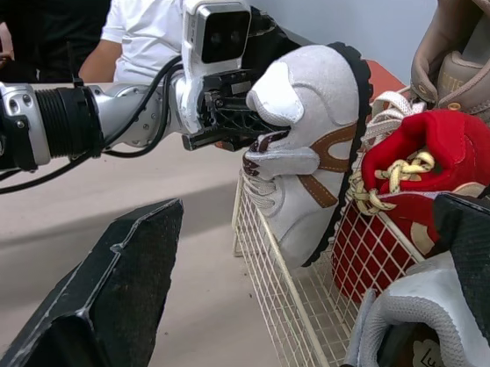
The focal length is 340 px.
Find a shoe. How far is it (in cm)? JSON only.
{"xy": [314, 90], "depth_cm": 18.4}
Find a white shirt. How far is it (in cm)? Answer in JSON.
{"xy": [143, 24], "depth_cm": 89.8}
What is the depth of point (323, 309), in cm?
29.9
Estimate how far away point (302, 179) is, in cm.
20.8
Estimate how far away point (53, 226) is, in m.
0.338
